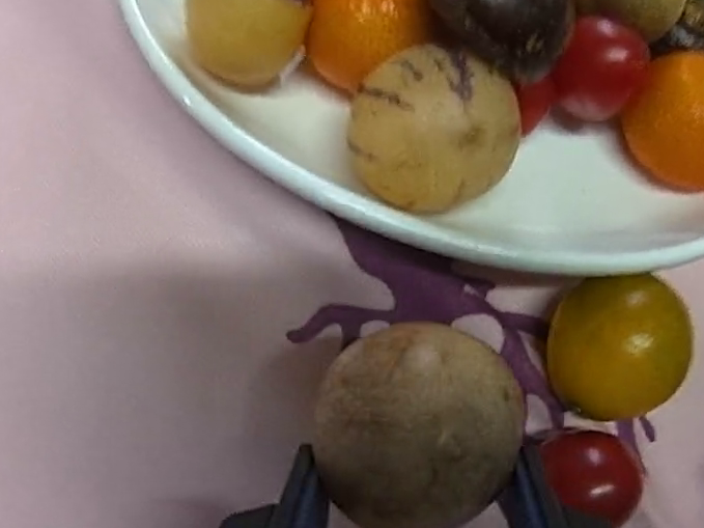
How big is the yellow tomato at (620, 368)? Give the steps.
Physical size ≈ 3.6 cm
Edge pixels: (620, 276), (620, 419)
Apparent size = 419 − 276 = 143 px
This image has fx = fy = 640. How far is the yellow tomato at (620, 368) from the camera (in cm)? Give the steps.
Distance from the camera = focal length × physical size / apparent size = 640 × 3.6 / 143 = 16.1 cm
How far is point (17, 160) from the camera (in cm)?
15.8
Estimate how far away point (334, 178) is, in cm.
15.9
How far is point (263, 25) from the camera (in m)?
0.14
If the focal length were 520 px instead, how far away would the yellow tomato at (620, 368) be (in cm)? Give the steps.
Distance from the camera = focal length × physical size / apparent size = 520 × 3.6 / 143 = 13.1 cm
